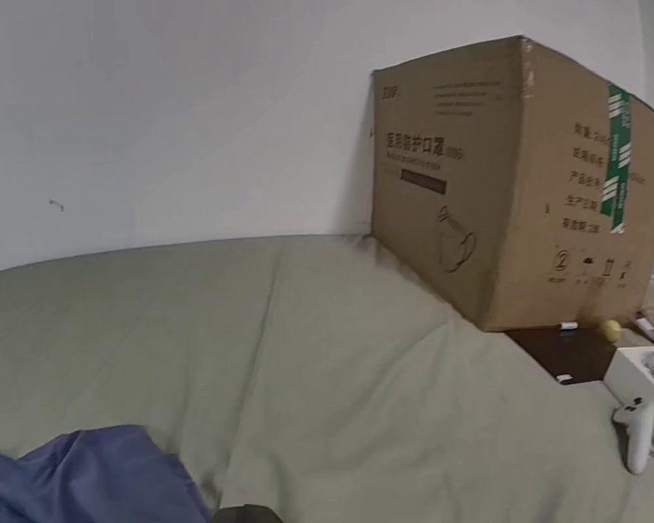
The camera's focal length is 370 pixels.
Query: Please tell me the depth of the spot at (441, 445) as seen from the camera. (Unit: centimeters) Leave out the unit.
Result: 36.5
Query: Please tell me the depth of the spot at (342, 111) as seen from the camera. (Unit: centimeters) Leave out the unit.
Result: 104.5
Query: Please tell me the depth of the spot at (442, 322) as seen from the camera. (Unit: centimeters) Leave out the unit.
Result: 64.2
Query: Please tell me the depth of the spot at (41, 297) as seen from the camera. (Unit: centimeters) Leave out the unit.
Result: 65.5
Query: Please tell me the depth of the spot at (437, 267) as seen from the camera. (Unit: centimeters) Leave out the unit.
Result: 79.4
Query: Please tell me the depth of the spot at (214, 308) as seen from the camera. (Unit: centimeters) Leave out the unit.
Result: 62.9
